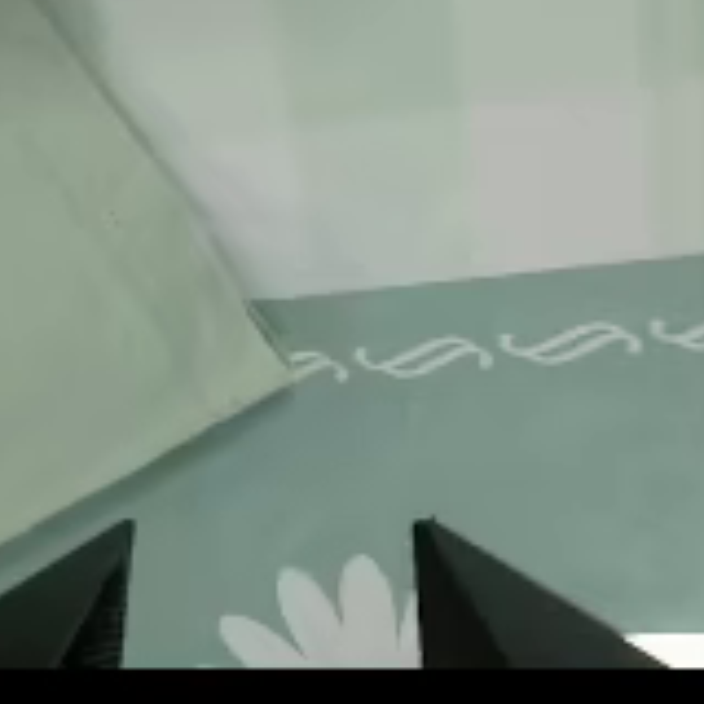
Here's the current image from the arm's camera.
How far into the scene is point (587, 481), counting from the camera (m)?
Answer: 0.271
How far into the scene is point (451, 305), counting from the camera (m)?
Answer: 0.255
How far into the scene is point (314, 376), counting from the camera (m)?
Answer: 0.263
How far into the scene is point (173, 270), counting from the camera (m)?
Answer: 0.255
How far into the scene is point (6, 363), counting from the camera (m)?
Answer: 0.264
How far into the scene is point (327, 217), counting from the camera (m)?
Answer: 0.249
